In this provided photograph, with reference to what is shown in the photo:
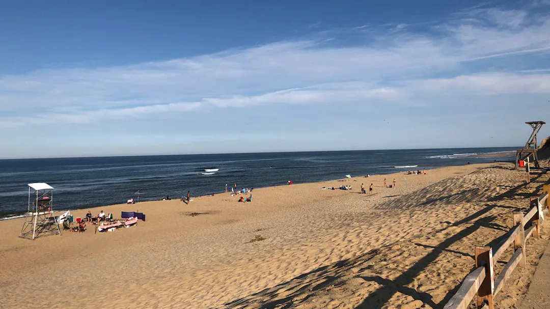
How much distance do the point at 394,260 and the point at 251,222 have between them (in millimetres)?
14966

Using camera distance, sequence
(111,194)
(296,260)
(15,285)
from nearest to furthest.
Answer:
1. (296,260)
2. (15,285)
3. (111,194)

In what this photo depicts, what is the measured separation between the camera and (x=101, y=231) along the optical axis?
21172 millimetres

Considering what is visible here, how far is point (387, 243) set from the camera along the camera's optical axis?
9672mm

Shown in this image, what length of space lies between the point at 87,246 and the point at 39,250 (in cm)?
243

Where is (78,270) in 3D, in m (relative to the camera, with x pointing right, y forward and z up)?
(-8.44, 13.88, -4.97)

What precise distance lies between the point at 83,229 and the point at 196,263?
1299 centimetres

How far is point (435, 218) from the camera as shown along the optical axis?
11.5 metres

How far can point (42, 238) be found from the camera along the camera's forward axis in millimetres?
20047

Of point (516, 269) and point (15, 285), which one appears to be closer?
point (516, 269)

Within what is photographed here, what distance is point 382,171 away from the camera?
63.4 meters

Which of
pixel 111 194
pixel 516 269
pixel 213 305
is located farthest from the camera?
pixel 111 194

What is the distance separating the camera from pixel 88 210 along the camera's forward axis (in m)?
29.5

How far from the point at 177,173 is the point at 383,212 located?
202ft

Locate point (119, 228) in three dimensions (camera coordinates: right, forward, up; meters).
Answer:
(-10.56, 21.91, -5.05)

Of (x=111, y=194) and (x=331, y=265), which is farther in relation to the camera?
(x=111, y=194)

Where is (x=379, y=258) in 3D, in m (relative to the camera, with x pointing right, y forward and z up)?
(2.50, 7.76, -2.51)

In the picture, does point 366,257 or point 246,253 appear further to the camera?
point 246,253

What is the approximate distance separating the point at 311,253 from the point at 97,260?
35.4ft

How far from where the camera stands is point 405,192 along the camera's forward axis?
93.0 ft

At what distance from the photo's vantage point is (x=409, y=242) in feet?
28.8

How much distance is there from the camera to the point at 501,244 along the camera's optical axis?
16.2 feet

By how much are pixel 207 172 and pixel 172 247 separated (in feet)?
196
